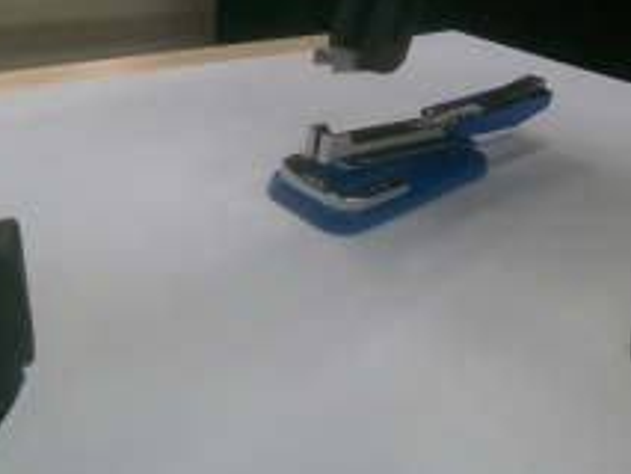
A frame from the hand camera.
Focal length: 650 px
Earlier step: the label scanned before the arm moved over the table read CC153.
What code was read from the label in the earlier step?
CC153

In this picture, how far from the camera is the surface at column 513, row 339? Answer in mm. Use a full sentence.
Relative to the camera, the surface at column 513, row 339 sits at a depth of 253 millimeters.

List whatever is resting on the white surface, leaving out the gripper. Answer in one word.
Stapler

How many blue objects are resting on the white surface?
There is one blue object on the white surface.

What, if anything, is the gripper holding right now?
Nothing

is the camera less than 600 millimeters away from the stapler near column 404, row 158
yes

